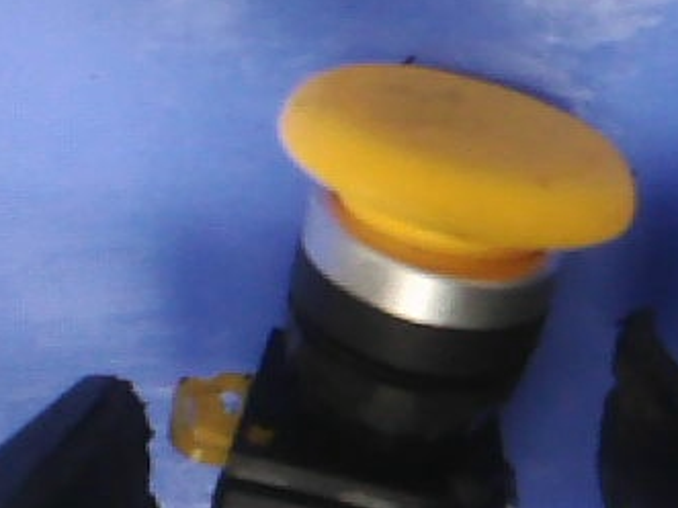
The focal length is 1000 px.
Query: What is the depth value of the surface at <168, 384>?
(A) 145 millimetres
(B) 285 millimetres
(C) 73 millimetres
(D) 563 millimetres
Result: A
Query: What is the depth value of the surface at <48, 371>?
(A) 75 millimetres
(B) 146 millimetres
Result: B
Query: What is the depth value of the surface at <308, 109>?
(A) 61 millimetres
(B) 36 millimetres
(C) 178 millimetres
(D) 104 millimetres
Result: D
